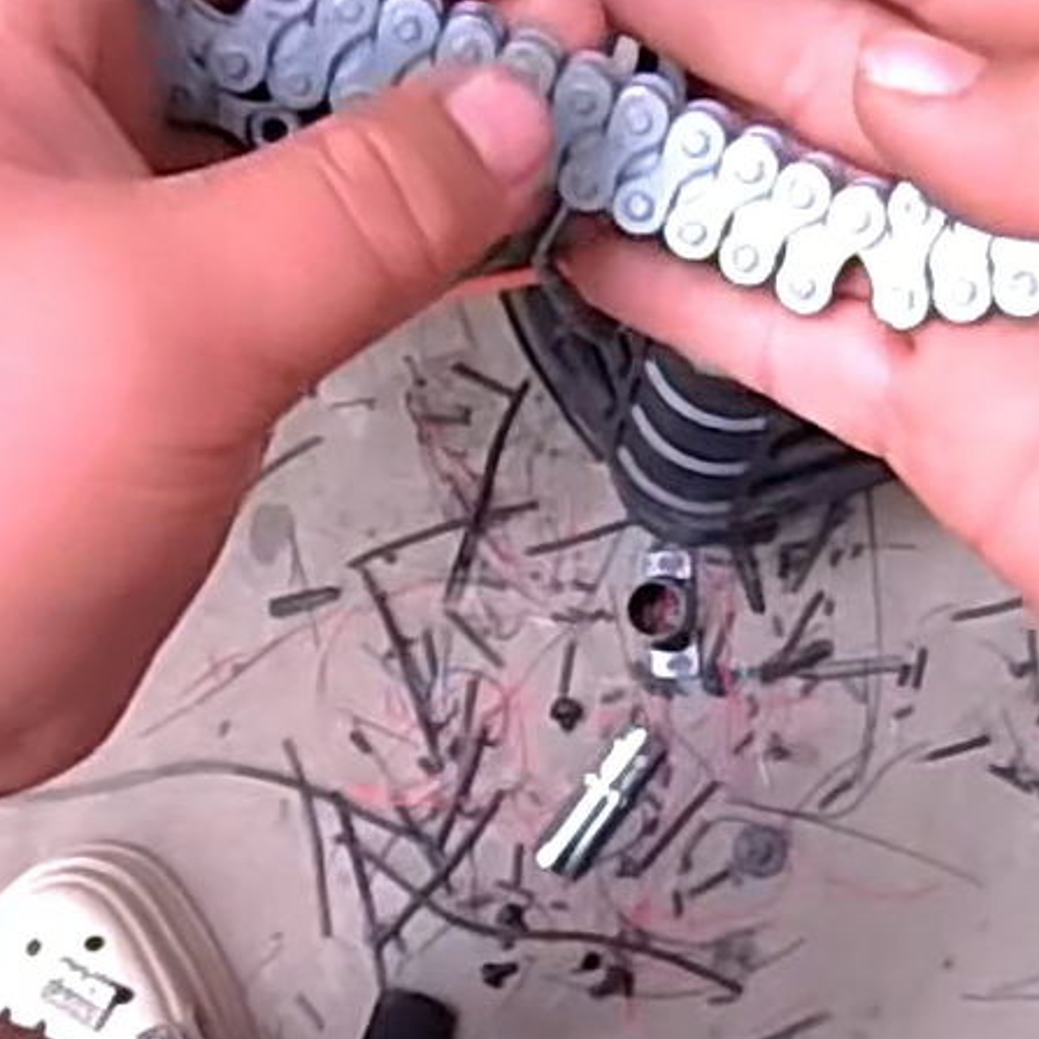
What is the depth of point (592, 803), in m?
0.768
